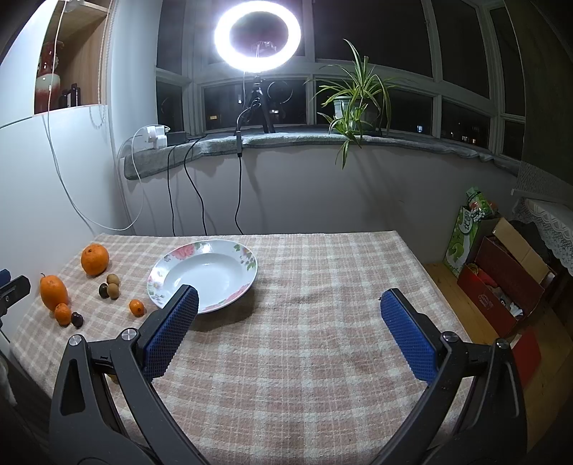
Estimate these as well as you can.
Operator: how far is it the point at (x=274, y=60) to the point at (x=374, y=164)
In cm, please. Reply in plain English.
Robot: Going straight from the point at (x=274, y=60) to the point at (x=374, y=164) covers 43.0 cm.
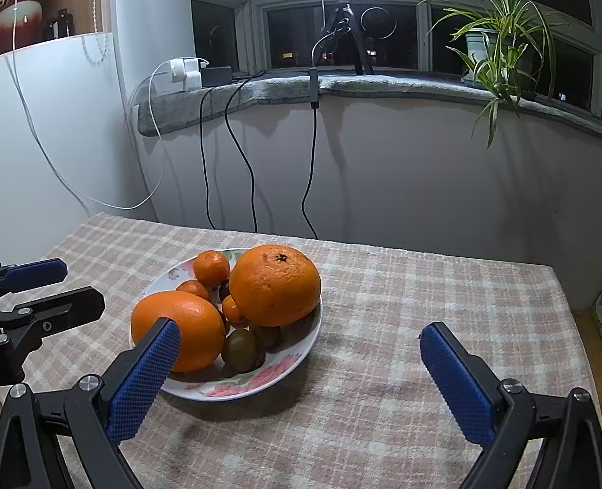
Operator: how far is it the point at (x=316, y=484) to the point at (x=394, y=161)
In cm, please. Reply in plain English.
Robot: Going straight from the point at (x=316, y=484) to the point at (x=394, y=161) covers 45.3 cm.
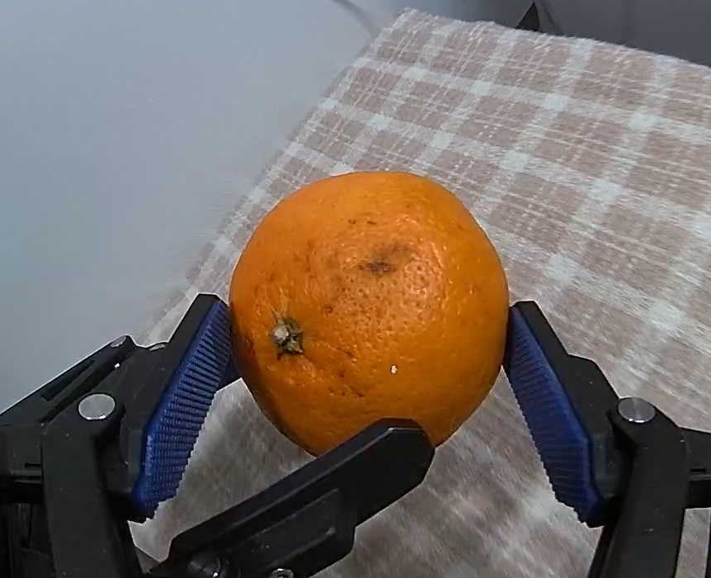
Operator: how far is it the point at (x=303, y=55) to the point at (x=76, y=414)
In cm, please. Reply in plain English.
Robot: Going straight from the point at (x=303, y=55) to the point at (x=76, y=414) covers 30.0 cm.
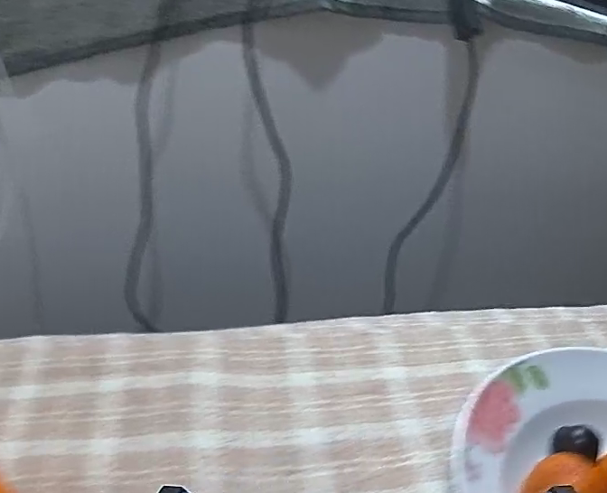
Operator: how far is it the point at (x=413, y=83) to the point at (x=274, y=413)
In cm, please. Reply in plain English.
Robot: Going straight from the point at (x=413, y=83) to the point at (x=274, y=413) covers 29.5 cm.
